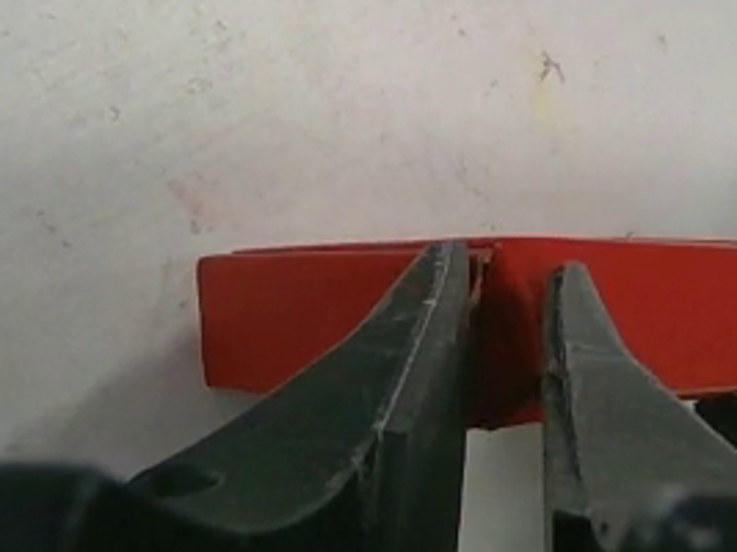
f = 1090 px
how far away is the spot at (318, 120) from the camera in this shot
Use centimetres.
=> The camera is 22.6cm from the spot at (318, 120).
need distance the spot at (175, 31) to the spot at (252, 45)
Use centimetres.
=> roughly 1.6cm
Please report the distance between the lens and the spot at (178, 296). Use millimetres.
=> Maybe 209mm.
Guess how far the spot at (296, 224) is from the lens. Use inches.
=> 8.8in from the camera.
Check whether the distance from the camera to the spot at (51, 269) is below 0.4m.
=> Yes
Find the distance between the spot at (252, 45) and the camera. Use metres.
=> Estimated at 0.218m.
